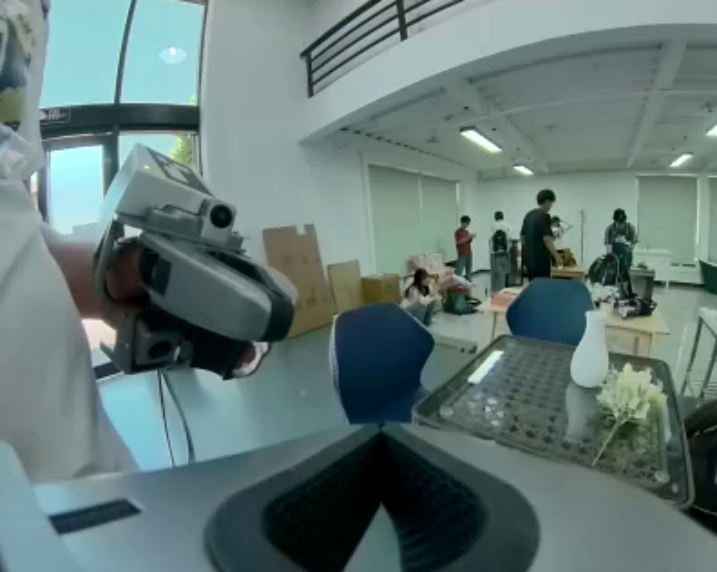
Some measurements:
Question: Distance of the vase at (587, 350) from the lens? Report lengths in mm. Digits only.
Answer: 559

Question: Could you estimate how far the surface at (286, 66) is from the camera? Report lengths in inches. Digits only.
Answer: 119.4

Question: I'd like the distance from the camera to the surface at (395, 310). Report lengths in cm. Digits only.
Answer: 109.1

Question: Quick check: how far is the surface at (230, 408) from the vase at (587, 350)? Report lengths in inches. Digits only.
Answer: 87.5

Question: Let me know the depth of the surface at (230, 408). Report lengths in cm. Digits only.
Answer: 191.4

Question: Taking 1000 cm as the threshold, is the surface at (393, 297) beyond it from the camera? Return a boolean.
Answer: False

